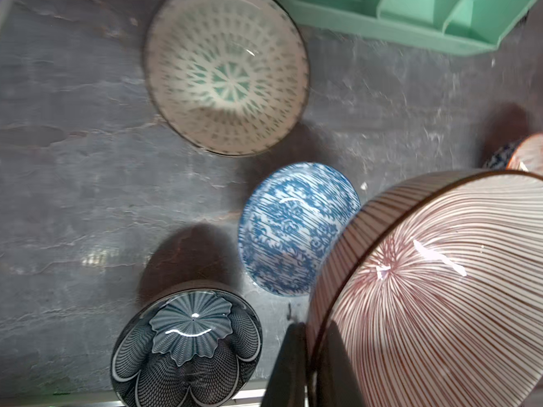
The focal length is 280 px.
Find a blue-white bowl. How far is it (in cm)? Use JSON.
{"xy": [300, 208], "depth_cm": 29.3}
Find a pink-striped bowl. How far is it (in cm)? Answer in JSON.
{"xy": [447, 288], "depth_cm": 13.8}
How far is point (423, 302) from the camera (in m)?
0.140
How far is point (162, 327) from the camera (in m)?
0.252
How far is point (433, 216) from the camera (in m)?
0.121
